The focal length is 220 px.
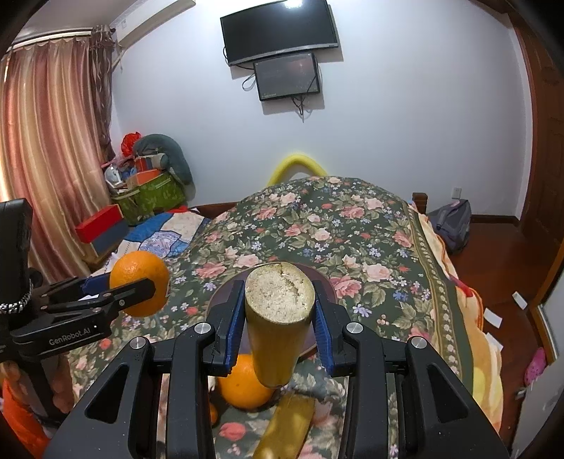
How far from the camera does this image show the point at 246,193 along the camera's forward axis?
5.517ft

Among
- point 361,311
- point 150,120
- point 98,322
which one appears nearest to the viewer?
point 98,322

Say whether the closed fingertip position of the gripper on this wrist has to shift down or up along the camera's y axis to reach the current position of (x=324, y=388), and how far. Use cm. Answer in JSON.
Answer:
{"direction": "down", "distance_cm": 13.4}

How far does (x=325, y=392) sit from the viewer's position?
0.188 m

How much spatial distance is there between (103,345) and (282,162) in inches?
57.15

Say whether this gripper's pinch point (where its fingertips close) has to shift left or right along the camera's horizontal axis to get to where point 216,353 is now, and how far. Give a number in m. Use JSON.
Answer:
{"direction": "left", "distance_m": 0.021}

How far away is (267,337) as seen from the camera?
0.310 ft

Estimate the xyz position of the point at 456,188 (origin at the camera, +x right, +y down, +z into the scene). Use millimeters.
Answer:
(1391, -349, 1218)

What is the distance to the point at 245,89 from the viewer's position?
4.128 ft

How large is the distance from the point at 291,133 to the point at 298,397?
4.800 feet

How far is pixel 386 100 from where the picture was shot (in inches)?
42.47

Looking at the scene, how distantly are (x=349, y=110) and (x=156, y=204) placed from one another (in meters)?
1.510

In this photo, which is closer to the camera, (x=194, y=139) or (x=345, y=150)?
(x=345, y=150)

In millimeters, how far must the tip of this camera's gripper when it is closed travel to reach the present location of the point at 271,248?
364

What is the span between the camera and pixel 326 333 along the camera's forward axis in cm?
7.1

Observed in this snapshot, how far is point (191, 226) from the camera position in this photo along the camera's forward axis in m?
1.019

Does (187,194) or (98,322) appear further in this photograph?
(187,194)

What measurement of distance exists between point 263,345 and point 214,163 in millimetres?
1688

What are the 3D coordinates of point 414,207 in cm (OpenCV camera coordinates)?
(54.4, -10.6, 72.4)

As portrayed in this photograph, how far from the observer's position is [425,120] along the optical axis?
105.7cm

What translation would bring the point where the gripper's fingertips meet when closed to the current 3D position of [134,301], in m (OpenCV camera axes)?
(-0.114, 0.018, 0.014)

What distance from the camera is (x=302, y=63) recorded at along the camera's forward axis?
3.362ft

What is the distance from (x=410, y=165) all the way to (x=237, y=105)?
1286mm

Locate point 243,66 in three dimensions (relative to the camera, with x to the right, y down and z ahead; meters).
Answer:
(-0.216, -1.143, 1.161)

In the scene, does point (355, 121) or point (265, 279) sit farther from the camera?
point (355, 121)

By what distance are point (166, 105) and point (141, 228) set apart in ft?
3.758

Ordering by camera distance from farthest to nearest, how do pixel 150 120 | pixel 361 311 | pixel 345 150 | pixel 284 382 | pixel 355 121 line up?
pixel 150 120, pixel 345 150, pixel 355 121, pixel 361 311, pixel 284 382
